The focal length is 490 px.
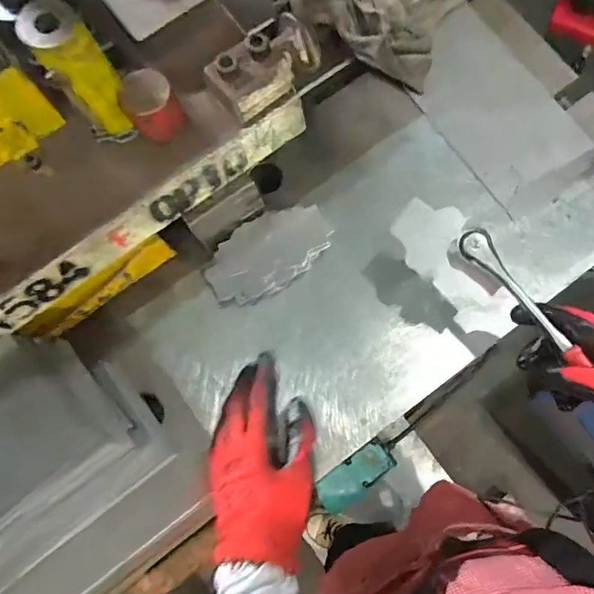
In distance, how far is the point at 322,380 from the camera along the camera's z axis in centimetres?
51.5

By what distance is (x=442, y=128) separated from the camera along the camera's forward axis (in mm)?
576

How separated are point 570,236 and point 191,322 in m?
0.43

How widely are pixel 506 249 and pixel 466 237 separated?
15.7 centimetres

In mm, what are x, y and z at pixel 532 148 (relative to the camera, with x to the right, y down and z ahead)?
(272, -168, 553)

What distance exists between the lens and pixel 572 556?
0.36m

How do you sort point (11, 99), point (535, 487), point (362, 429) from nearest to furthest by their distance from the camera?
1. point (11, 99)
2. point (362, 429)
3. point (535, 487)

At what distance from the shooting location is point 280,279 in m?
0.52

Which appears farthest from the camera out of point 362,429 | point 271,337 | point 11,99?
point 271,337

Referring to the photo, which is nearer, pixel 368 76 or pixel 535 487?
pixel 368 76

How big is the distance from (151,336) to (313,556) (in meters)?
0.88

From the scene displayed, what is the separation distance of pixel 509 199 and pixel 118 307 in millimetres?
446

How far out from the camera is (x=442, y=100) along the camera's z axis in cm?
57.9

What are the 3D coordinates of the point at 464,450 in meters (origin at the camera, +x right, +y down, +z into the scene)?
(0.458, 0.420, 1.249)

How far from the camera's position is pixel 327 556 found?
45.57 inches

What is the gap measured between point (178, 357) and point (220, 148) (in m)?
0.22

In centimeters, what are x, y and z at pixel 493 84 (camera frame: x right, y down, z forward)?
(23.0, -24.2, 57.1)

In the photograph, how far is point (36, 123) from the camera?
46.9 cm

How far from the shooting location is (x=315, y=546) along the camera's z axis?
1.16 m

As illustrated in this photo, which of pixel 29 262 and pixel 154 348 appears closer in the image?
pixel 29 262

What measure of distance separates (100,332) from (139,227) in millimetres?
145

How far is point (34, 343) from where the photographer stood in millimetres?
492

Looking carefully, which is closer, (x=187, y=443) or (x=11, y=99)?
(x=11, y=99)
